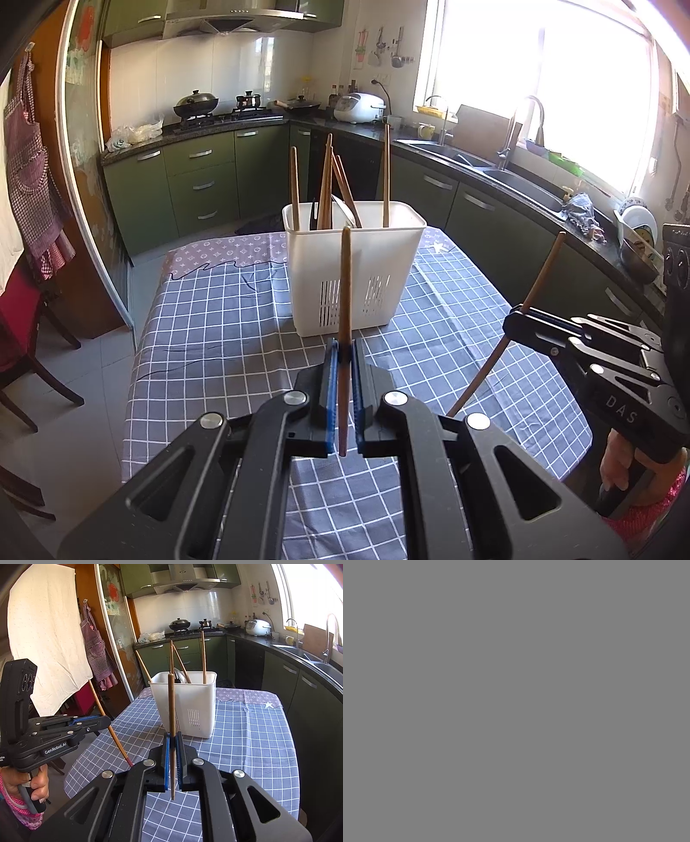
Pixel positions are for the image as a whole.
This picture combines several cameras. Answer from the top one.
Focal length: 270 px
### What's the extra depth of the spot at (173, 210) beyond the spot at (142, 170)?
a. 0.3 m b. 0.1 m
a

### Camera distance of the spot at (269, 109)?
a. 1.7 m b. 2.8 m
a

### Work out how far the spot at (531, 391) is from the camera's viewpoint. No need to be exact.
0.3 m

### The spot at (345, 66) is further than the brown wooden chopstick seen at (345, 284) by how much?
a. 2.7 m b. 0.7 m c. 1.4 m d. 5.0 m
c

